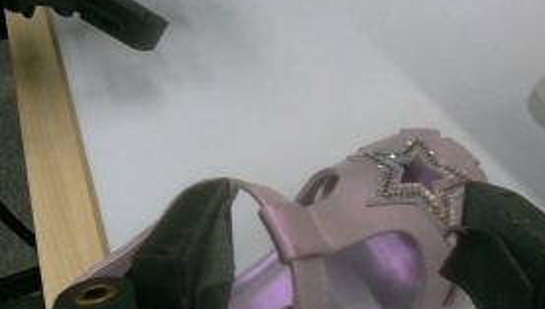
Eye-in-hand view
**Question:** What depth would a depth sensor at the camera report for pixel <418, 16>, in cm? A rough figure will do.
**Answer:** about 32 centimeters

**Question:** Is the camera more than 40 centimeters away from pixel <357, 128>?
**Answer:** no

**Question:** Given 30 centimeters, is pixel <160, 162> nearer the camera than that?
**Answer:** yes

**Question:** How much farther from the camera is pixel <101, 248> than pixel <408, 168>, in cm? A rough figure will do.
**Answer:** about 5 centimeters

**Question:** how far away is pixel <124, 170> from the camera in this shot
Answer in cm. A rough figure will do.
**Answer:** about 22 centimeters

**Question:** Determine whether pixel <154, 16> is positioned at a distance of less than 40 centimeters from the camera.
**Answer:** yes

